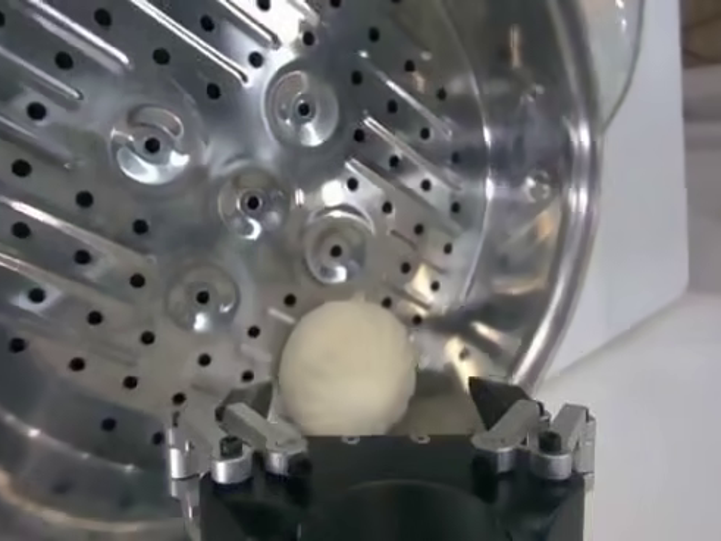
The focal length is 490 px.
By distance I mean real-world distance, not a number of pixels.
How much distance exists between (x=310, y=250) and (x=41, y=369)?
13.5cm

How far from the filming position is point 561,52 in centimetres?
20.9

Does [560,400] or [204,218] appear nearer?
[204,218]

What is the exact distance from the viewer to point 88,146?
19.9 centimetres

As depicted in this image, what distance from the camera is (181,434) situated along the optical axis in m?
0.165

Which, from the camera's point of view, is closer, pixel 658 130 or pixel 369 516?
pixel 369 516

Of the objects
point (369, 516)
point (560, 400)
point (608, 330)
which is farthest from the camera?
point (608, 330)

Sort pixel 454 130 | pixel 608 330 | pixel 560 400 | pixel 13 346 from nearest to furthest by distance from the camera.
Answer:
pixel 13 346, pixel 454 130, pixel 560 400, pixel 608 330

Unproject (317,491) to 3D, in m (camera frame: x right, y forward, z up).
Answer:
(-0.012, 0.137, -0.063)

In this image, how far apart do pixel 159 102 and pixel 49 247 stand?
7.7 cm

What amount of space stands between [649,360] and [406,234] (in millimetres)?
442

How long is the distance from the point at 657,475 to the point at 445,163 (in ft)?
1.202

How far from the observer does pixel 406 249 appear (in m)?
0.280

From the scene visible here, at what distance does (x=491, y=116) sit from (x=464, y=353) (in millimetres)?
135

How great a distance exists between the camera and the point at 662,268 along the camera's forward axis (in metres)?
0.622

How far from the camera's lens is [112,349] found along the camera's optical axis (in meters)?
0.221

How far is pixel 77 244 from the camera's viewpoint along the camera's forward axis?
0.674 feet

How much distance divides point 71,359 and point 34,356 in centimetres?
1.4

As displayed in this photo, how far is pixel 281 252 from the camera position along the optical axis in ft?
0.810

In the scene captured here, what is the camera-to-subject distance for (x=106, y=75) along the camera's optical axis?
0.196 m

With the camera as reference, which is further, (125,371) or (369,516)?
(125,371)

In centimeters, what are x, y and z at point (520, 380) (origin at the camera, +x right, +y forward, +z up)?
(8.6, 26.1, -5.9)

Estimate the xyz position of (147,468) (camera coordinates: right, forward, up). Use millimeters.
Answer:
(-103, 230, -96)
